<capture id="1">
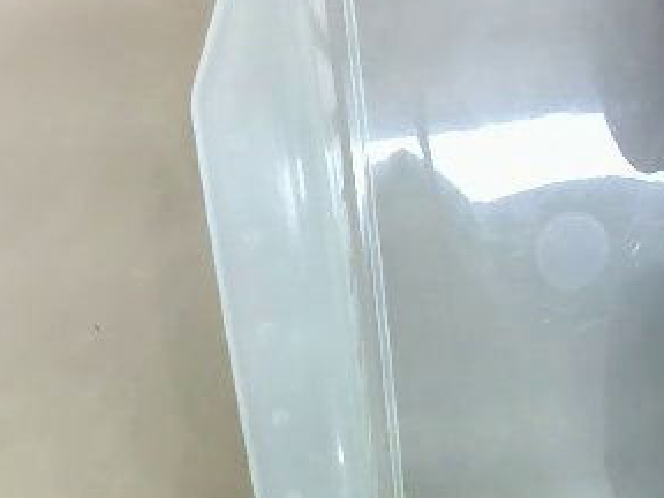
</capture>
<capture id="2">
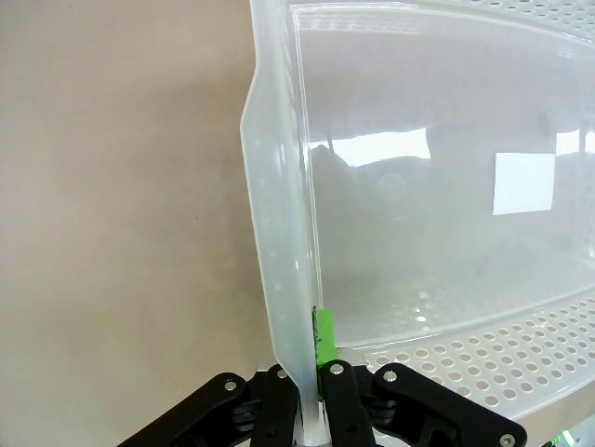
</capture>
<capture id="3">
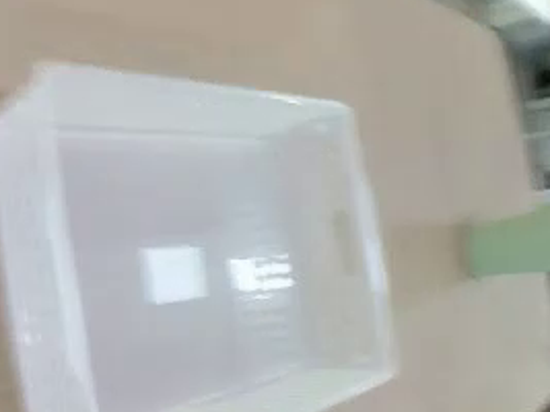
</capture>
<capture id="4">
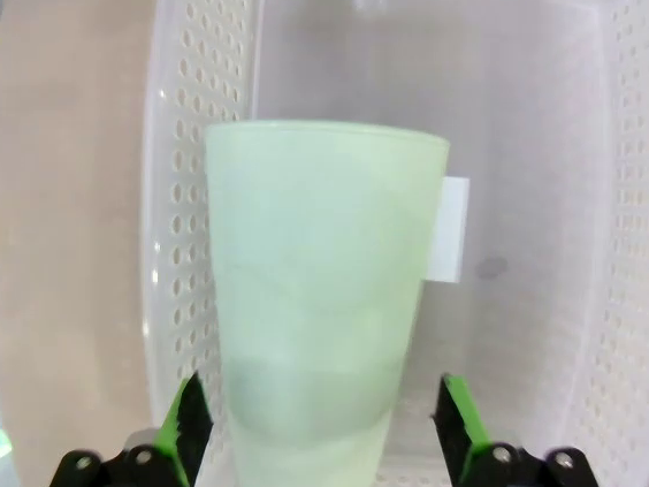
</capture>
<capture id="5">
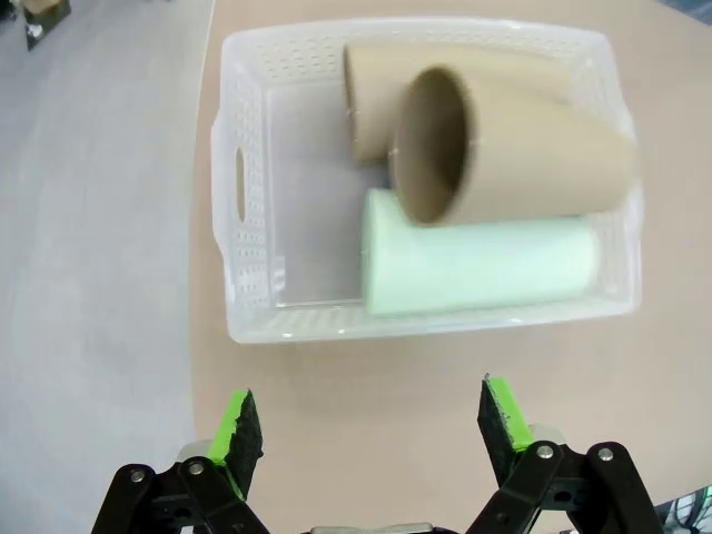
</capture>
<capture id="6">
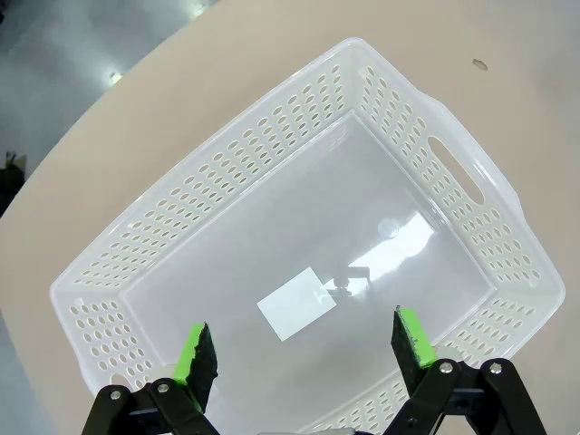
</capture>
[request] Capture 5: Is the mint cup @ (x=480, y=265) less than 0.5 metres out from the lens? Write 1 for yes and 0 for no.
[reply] 1
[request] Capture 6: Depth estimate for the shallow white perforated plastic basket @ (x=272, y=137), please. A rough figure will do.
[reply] ~0.22 metres.
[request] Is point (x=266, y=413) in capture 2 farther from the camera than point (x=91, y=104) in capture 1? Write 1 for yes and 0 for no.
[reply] 0
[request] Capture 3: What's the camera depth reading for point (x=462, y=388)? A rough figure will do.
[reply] ~0.79 metres.
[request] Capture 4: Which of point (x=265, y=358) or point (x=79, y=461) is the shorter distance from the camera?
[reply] Point (x=79, y=461).
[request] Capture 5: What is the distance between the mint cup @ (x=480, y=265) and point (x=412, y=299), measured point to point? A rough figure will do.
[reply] ~0.05 metres.
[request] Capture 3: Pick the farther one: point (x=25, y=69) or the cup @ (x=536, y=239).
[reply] The cup @ (x=536, y=239).
